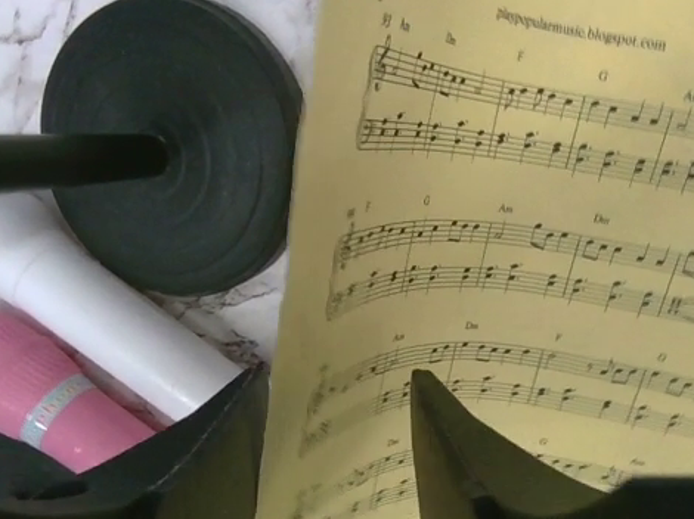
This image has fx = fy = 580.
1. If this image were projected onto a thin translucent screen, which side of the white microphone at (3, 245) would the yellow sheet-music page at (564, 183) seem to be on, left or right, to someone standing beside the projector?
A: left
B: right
B: right
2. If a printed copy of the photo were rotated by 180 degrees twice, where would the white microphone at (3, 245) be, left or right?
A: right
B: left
B: left
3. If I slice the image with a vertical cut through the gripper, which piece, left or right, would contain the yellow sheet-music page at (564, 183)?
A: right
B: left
A: right
